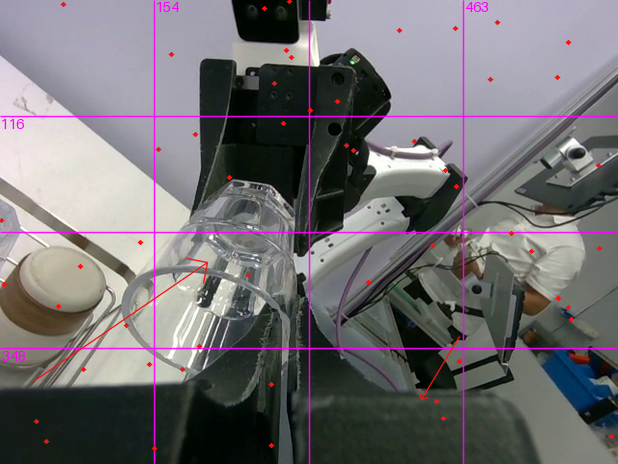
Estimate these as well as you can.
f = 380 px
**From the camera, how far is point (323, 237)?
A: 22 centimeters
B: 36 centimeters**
A

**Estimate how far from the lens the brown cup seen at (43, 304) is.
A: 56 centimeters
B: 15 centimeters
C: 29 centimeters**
C

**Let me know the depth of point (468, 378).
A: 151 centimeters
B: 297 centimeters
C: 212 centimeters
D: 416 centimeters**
C

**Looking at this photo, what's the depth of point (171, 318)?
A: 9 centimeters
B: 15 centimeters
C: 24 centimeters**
B

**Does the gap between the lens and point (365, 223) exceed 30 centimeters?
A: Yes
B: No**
A

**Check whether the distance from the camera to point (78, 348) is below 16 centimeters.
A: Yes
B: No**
B

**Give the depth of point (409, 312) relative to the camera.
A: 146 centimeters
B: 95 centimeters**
A

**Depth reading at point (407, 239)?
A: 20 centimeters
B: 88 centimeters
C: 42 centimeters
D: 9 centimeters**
B

